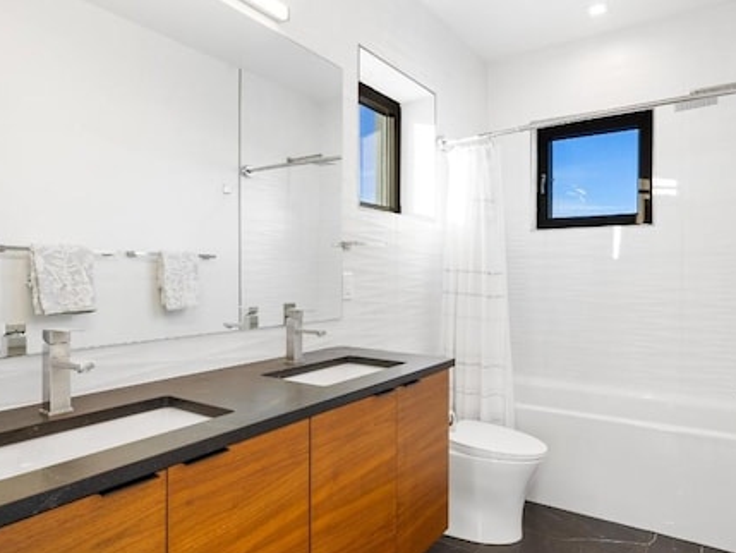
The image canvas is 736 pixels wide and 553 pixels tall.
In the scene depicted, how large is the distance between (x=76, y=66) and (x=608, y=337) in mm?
2743

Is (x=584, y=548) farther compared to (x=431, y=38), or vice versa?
(x=431, y=38)

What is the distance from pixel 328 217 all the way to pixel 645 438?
188 centimetres

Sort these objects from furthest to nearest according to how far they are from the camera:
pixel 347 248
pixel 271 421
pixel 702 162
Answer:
pixel 702 162, pixel 347 248, pixel 271 421

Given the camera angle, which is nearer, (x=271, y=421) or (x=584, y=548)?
(x=271, y=421)

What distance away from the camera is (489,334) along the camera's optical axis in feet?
9.03

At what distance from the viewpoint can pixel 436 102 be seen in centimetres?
283

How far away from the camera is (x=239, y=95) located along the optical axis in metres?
1.81

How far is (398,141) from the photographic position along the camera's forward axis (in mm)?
2796

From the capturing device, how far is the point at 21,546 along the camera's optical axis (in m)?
0.76

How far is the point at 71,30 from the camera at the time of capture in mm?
1341

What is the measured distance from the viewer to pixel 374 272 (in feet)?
7.96

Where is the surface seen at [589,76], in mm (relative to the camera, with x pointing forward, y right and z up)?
(2982, 1293, 1163)

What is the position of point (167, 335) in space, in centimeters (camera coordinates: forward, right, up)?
(156, -59, -18)

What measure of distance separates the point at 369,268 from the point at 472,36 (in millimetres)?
1630

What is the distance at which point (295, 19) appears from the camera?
1955 millimetres

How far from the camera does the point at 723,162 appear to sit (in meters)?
2.60

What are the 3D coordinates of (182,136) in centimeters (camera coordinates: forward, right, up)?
(162, -57, 43)

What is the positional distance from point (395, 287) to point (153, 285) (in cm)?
129

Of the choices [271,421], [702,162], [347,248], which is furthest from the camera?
[702,162]

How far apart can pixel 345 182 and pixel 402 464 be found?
1.17 m

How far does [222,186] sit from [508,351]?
69.6 inches

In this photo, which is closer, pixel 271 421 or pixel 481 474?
pixel 271 421
